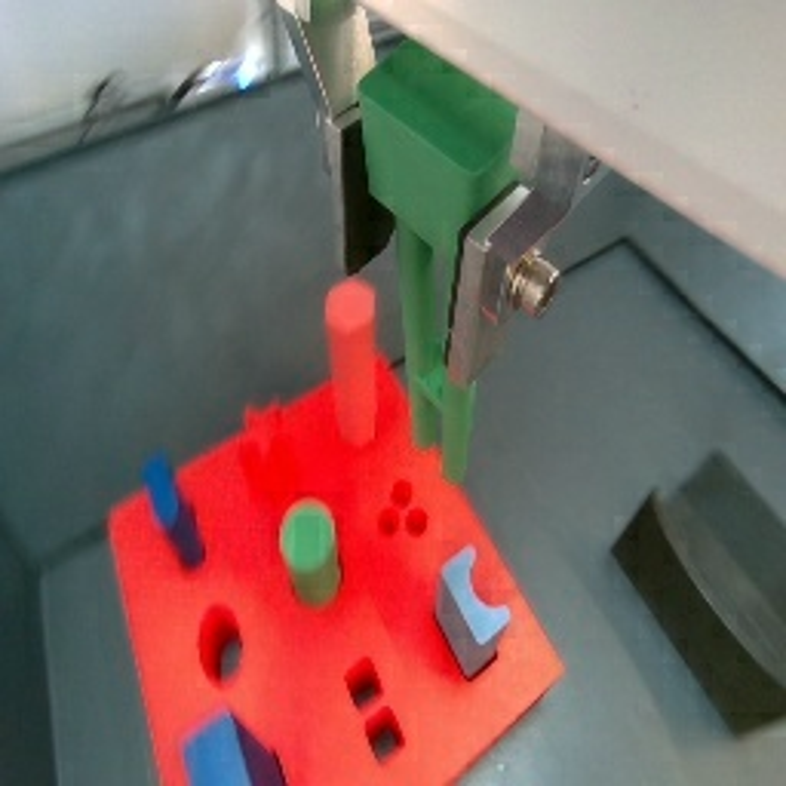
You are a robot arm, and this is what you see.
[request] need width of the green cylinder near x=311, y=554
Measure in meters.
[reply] 0.030 meters
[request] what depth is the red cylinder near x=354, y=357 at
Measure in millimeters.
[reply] 311 millimeters
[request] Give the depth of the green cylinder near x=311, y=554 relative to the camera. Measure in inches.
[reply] 11.1 inches
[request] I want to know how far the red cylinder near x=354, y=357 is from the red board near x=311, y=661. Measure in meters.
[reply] 0.147 meters
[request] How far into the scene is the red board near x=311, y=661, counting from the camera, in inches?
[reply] 11.8 inches
